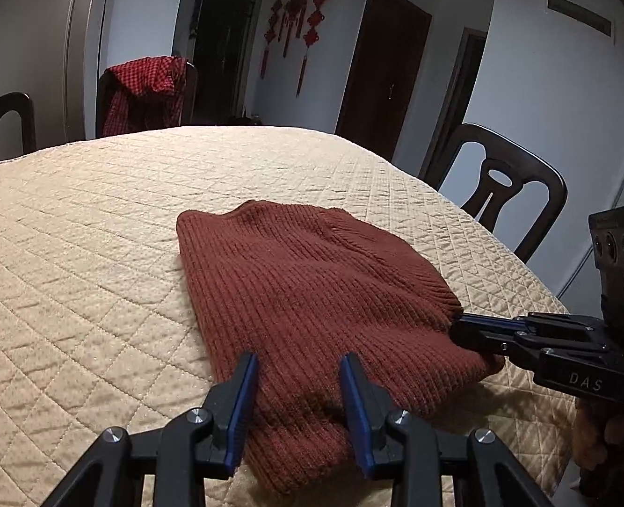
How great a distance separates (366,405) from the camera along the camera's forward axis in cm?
8.4

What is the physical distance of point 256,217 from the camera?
0.232 metres

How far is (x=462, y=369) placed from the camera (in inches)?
5.48

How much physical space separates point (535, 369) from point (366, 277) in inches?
4.89

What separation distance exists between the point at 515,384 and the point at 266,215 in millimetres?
258

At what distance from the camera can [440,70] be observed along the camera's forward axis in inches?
87.02

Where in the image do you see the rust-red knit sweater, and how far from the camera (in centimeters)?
(300, 302), 15.5 centimeters

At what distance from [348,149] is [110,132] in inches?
32.65

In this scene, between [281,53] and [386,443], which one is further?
[281,53]

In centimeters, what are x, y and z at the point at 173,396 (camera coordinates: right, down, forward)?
(-7.4, 7.6, 12.8)

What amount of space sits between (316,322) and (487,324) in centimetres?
11.4

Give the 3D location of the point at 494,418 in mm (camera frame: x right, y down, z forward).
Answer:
(138, 116, 155)

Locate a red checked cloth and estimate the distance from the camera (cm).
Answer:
(145, 90), 73.3 cm

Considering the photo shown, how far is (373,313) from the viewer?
162mm

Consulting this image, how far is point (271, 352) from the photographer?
0.424ft

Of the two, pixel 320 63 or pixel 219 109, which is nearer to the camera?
pixel 320 63

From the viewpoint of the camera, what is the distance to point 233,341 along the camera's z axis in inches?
5.25

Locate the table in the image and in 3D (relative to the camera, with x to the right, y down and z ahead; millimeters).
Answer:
[65,245], at (-228, -15, 196)

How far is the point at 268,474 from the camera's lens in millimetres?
91

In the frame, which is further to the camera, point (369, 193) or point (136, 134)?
point (136, 134)
